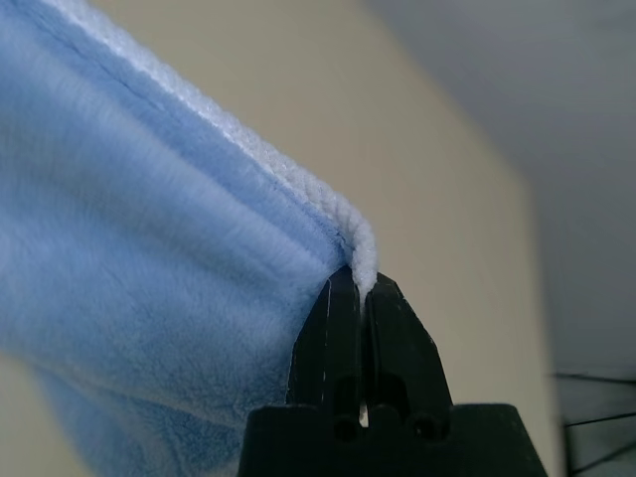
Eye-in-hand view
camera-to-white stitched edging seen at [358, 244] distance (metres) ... 0.120
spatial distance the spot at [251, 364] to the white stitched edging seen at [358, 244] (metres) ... 0.056
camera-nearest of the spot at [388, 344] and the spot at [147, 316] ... spot at [388, 344]
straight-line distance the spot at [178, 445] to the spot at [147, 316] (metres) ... 0.051
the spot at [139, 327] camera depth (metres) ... 0.139
